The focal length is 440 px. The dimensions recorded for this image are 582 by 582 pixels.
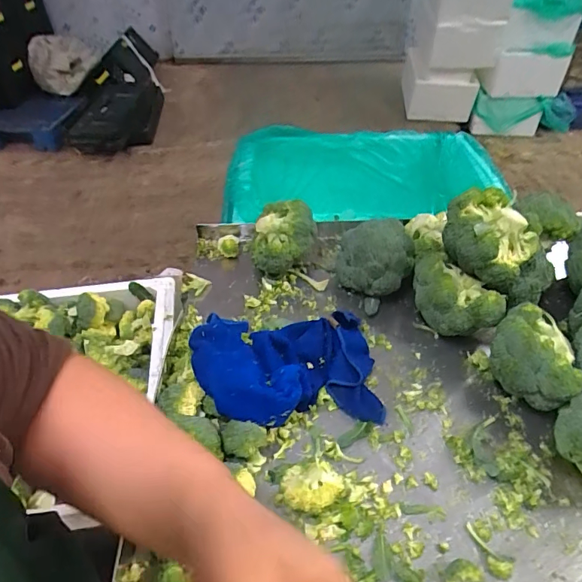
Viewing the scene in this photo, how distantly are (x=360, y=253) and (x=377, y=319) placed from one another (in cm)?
11.1

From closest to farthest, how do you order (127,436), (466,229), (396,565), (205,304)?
(127,436) → (396,565) → (466,229) → (205,304)

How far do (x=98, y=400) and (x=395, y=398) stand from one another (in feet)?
1.233

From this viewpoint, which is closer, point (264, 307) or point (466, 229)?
point (466, 229)

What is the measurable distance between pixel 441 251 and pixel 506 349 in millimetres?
177

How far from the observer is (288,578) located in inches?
7.77

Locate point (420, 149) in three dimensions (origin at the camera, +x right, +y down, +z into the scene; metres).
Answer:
(0.346, -0.378, 1.174)

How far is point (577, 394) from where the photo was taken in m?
0.490

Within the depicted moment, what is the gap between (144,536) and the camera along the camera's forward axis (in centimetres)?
26.8

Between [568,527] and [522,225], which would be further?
[522,225]

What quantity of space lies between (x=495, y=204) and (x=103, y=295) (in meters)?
0.670

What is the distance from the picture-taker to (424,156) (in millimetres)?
1185

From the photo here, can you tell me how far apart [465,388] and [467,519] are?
0.172m

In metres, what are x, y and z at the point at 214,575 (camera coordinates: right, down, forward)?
(-0.035, 0.131, 0.200)

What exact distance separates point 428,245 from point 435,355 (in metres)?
0.169

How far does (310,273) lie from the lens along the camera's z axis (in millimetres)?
766

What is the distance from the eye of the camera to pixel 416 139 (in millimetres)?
1160

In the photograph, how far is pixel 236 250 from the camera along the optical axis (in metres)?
0.791

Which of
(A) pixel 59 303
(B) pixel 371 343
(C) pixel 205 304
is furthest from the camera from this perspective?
(A) pixel 59 303

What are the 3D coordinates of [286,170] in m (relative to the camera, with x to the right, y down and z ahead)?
(-0.011, -0.314, 1.140)

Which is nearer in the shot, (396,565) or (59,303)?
(396,565)

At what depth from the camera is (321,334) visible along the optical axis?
0.601m

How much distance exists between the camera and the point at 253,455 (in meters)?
0.476
